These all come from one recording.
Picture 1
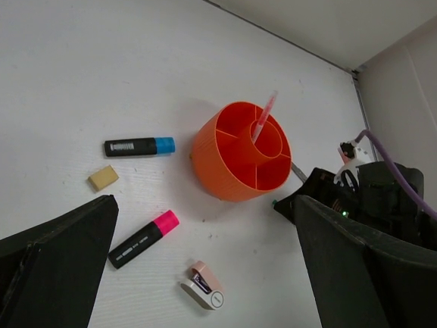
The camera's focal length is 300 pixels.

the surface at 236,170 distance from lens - 45.5 centimeters
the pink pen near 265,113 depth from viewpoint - 42.4 centimeters
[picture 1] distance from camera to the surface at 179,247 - 42.7 centimeters
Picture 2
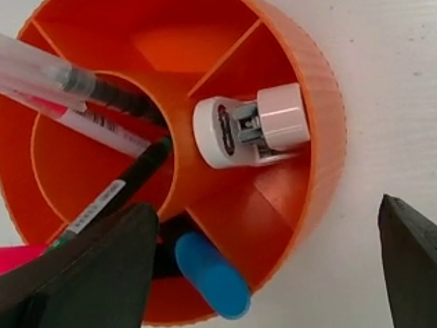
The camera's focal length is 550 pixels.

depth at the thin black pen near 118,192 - 20.9 centimeters
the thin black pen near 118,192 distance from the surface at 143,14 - 9.8 centimeters
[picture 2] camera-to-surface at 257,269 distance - 21.4 centimeters
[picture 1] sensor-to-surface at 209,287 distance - 40.6 centimeters
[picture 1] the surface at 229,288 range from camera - 44.8 centimeters
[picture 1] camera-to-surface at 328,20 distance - 76.1 centimeters
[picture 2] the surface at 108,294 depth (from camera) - 11.5 centimeters
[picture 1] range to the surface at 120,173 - 41.8 centimeters
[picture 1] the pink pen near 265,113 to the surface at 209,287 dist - 25.5 centimeters
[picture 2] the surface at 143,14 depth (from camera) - 26.4 centimeters
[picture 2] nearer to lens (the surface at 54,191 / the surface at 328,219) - The surface at 54,191
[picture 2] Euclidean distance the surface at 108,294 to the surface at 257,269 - 10.7 centimeters
